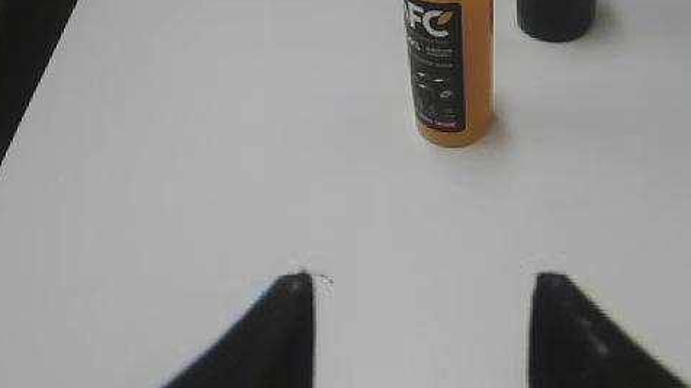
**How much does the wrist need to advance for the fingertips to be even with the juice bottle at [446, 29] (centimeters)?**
Around 29.5 cm forward.

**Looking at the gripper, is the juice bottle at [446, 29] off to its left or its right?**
From what I can see, right.

